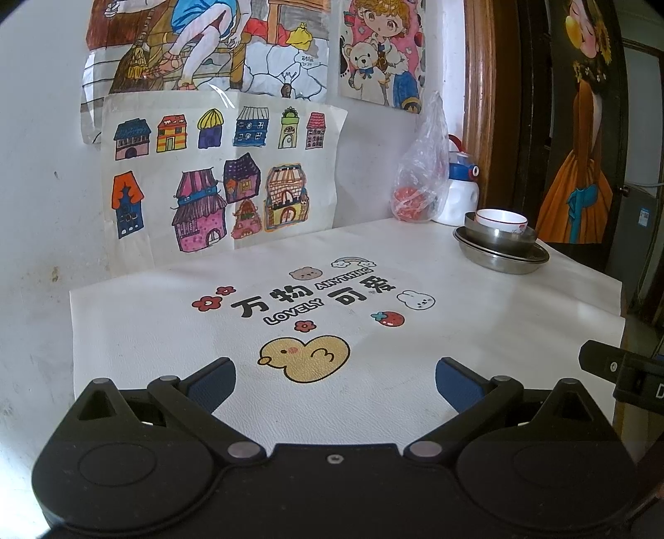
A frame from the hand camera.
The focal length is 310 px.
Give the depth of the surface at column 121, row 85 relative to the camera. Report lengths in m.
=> roughly 0.244 meters
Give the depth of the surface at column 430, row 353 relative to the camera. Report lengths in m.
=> roughly 0.245 meters
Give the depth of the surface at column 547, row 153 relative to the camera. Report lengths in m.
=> roughly 0.732 meters
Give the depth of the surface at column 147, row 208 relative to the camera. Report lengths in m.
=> roughly 0.334 meters
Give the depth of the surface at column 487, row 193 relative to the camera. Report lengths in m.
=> roughly 0.646 meters
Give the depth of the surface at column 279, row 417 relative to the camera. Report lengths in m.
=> roughly 0.180 meters
